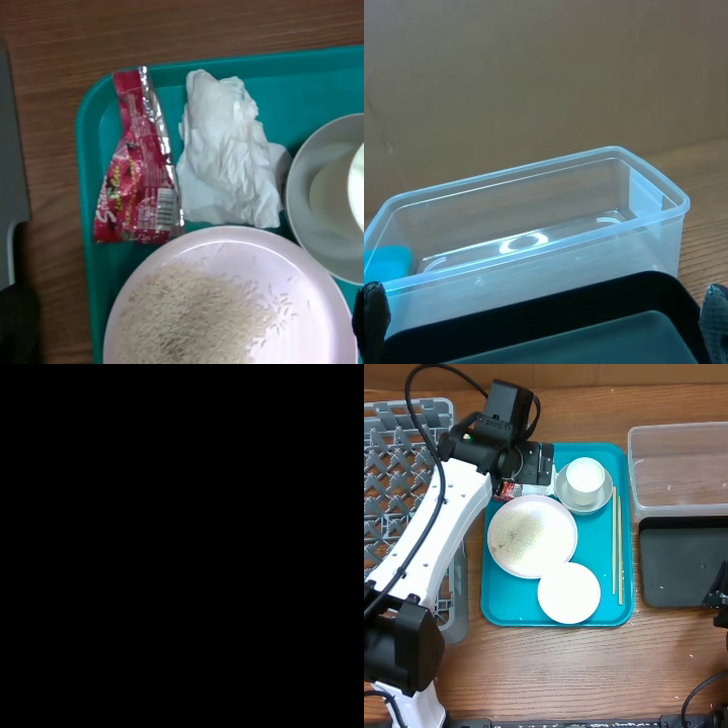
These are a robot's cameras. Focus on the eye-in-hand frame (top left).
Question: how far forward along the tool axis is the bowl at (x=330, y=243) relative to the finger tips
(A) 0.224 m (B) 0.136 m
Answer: (B)

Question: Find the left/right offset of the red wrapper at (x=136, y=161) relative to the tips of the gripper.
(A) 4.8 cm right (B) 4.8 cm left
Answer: (B)

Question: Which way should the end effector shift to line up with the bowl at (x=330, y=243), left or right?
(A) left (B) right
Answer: (B)

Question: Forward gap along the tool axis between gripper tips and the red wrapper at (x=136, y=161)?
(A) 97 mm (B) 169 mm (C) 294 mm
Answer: (B)

